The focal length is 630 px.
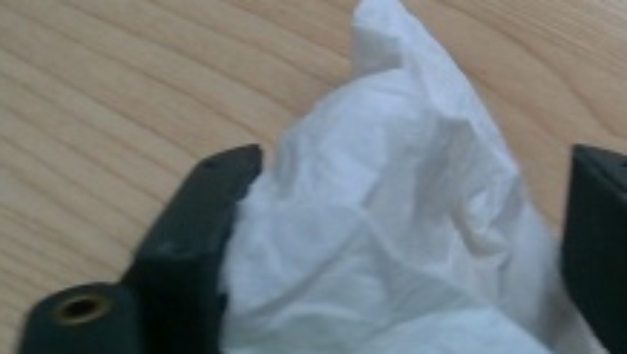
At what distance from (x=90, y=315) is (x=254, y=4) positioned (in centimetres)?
9.1

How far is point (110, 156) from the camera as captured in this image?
122mm

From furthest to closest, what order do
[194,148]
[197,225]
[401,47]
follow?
[194,148]
[401,47]
[197,225]

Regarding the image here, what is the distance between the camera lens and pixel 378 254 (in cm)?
7.8

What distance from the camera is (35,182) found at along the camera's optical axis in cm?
12.0

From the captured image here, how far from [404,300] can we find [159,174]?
60mm

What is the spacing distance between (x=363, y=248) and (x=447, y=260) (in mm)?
15

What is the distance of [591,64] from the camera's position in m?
0.13

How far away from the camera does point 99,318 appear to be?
6.3cm

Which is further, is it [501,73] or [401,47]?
[501,73]

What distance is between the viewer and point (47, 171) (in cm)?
12.1

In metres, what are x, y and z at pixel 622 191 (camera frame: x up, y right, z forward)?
(-0.002, 0.038, 0.075)

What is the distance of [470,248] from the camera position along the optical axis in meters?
0.09

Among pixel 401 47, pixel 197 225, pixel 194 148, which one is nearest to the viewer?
pixel 197 225

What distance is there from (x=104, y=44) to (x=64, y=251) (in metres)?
0.05

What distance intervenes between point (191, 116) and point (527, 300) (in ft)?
0.24

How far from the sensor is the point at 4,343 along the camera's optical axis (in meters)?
0.11

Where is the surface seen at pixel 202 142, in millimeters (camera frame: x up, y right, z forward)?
(7, -21, 123)

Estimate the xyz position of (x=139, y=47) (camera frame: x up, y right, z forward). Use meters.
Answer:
(0.027, -0.036, 0.134)

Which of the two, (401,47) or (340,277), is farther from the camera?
(401,47)

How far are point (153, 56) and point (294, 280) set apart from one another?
0.245ft

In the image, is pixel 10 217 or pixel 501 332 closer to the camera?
pixel 501 332

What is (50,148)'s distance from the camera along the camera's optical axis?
124 mm
